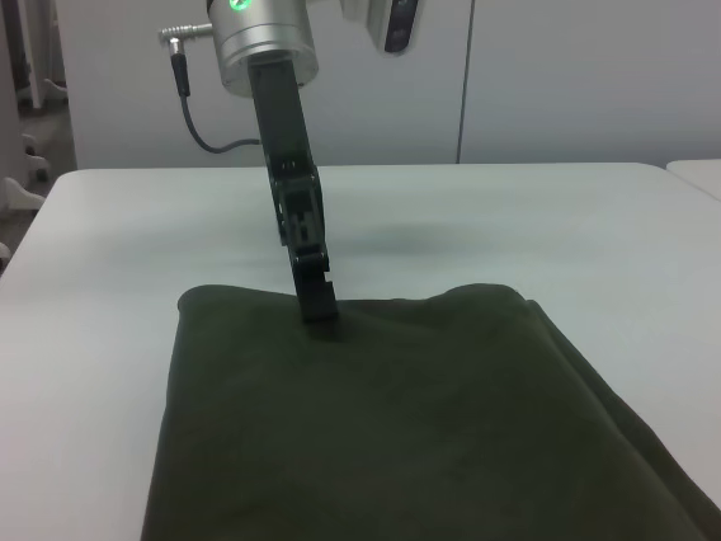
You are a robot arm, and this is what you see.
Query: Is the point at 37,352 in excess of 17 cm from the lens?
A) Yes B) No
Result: A) Yes
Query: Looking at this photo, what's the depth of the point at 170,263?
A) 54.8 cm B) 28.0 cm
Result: A) 54.8 cm
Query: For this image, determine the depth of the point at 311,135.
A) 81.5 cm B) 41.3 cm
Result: A) 81.5 cm
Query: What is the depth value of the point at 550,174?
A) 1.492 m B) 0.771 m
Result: B) 0.771 m
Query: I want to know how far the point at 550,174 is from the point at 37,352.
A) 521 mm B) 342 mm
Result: A) 521 mm
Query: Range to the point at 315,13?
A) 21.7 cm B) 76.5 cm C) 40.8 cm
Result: B) 76.5 cm
